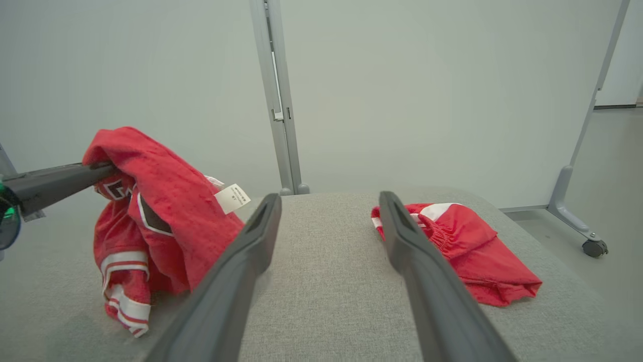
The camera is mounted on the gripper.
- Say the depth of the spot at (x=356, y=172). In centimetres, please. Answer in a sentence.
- In camera coordinates, the spot at (x=356, y=172) has a depth of 82.1 centimetres.
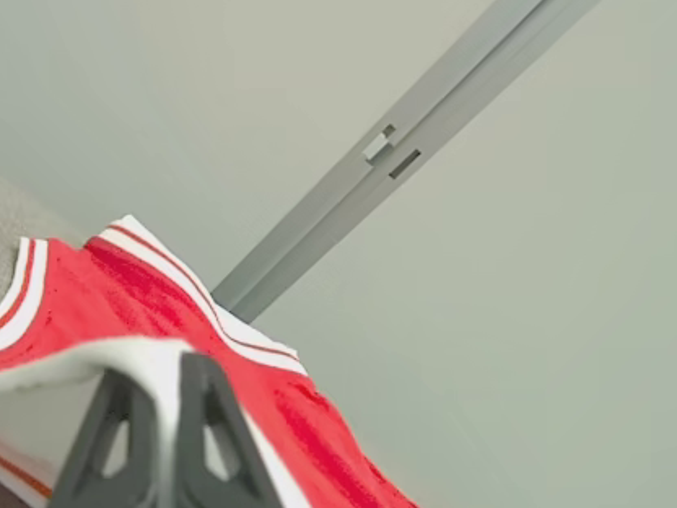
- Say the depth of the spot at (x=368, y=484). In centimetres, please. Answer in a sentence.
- In camera coordinates, the spot at (x=368, y=484) has a depth of 42.2 centimetres.
